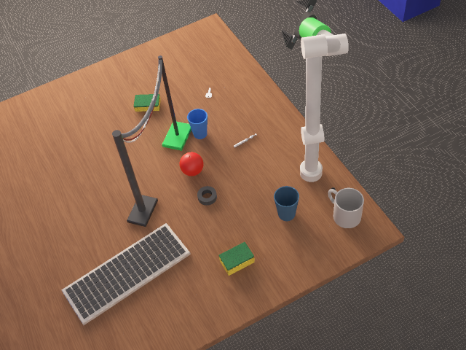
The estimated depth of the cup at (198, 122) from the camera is 2.14 m.
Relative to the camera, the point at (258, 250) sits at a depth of 1.87 m.
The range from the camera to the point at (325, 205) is 1.95 m.
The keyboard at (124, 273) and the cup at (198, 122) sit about 0.58 m from each other.
